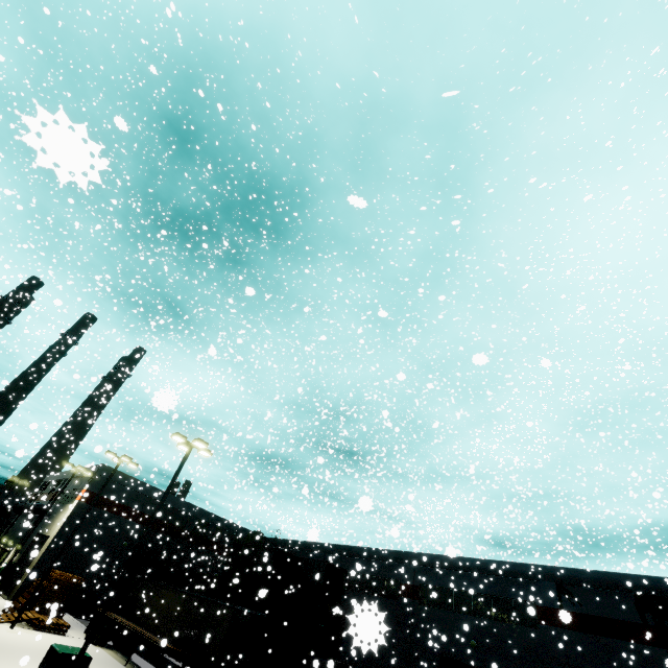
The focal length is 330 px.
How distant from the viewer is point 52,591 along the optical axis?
23.5 meters

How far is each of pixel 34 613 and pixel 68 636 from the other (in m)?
3.49

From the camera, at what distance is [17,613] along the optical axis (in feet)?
68.0

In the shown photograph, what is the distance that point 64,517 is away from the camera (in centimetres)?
3036

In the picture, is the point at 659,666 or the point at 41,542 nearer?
the point at 659,666

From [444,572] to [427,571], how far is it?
1.54m

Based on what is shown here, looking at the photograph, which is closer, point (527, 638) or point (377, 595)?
point (527, 638)

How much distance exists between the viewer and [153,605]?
2527 centimetres

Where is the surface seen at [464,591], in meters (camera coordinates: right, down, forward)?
(10.37, 20.38, 26.45)

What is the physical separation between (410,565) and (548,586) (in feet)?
35.9

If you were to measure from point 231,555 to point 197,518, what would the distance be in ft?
35.4

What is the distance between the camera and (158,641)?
18.3m

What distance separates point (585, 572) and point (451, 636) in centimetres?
1081

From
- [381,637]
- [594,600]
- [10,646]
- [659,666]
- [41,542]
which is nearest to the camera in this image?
[381,637]

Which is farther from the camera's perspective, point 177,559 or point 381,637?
point 177,559

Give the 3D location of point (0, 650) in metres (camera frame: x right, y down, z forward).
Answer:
(-14.83, 14.09, 14.85)

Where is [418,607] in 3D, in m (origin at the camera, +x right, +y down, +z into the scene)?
(6.97, 22.74, 27.72)

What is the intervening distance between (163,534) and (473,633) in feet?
99.2

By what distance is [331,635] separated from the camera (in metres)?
23.6

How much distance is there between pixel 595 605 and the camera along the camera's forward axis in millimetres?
21516

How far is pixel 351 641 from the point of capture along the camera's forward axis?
97.3 feet

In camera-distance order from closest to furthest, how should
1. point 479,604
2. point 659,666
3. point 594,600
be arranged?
point 659,666, point 594,600, point 479,604

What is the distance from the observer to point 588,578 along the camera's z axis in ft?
73.3
